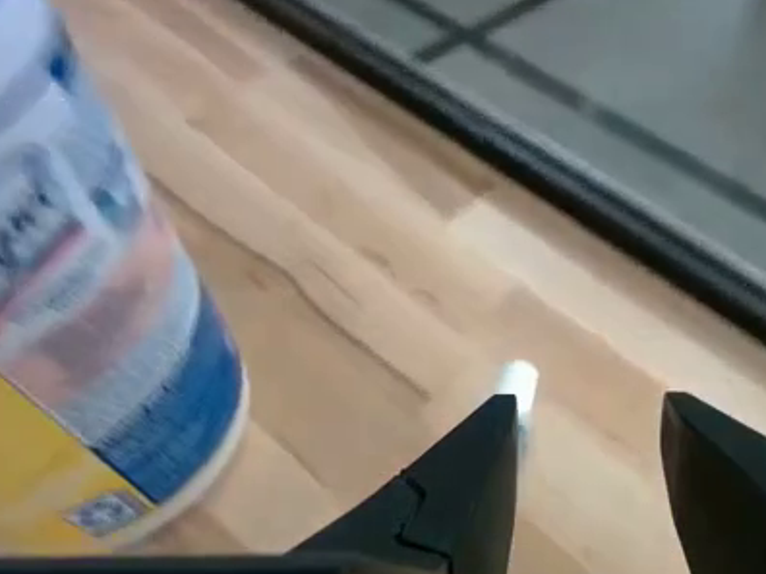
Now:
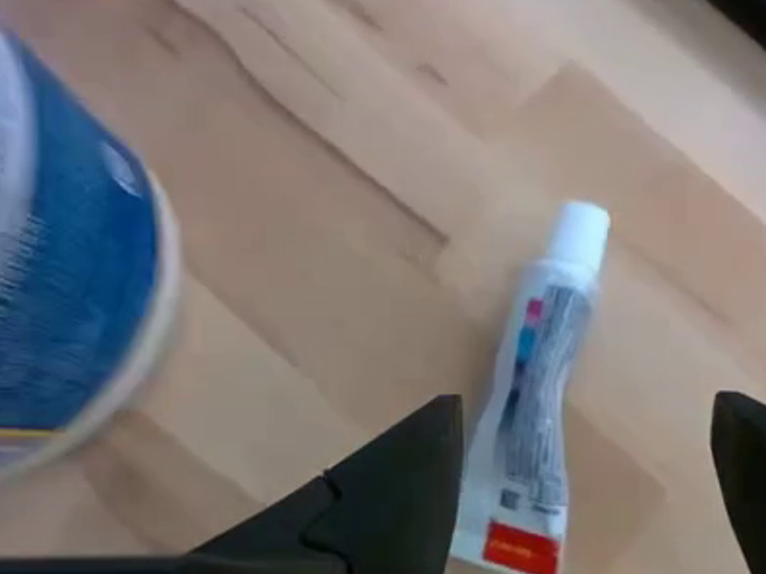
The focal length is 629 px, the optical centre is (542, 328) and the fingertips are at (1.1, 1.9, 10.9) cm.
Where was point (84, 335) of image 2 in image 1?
[192, 430]
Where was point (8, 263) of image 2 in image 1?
[173, 367]
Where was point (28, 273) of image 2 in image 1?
[179, 375]
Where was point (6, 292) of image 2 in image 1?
[167, 382]
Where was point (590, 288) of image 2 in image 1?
[522, 417]
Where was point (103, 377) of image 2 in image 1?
[194, 469]
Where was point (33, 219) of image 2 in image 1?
[191, 347]
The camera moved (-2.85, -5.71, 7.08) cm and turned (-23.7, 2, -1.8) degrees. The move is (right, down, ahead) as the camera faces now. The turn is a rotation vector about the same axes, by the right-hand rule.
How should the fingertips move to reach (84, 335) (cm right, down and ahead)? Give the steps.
Match in image 1: (192, 430)
Lens distortion: small
With the camera's turn undone = (192, 430) rotated by (23.7, -2, 1.8) degrees = (155, 153)
Parallax in y = 153 - 335 = -182 px
Pixels from centre = 153 - 328 = -175 px
Depth = (focal length * move down - pixels from centre * move ahead) / parallax = (629 * (-5.71) - (-175) * 7.08) / (-182) = (-3591.59 - (-1239)) / (-182) = -2352.59 / (-182) = 12.9 cm
Right of the camera = (x - centre x) * depth / focal length = (84 - 542) * 12.9 / 629 = -9.4 cm
Down from the camera = (y - centre y) * depth / focal length = (335 - 328) * 12.9 / 629 = 0.1 cm
From the fingertips = (right, down, depth) - fingertips = (-9.4, 0.1, 12.9) - (1.1, 1.9, 10.9) = (-10.5, -1.8, 2.0) cm
Between the fingers? no
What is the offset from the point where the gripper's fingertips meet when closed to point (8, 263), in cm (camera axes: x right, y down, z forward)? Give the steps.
Match in image 1: (173, 367)
Lens distortion: small
With the camera's turn undone = (173, 367) rotated by (23.7, -2, 1.8) degrees = (119, 81)
Parallax in y = 81 - 263 = -182 px
Pixels from centre = 81 - 328 = -247 px
Depth = (focal length * move down - pixels from centre * move ahead) / parallax = (629 * (-5.71) - (-247) * 7.08) / (-182) = (-3591.59 - (-1748.76)) / (-182) = -1842.83 / (-182) = 10.1 cm
Right of the camera = (x - centre x) * depth / focal length = (8 - 542) * 10.1 / 629 = -8.6 cm
Down from the camera = (y - centre y) * depth / focal length = (263 - 328) * 10.1 / 629 = -1.0 cm
From the fingertips = (right, down, depth) - fingertips = (-8.6, -1.0, 10.1) - (1.1, 1.9, 10.9) = (-9.7, -2.9, -0.8) cm
Between the fingers? no
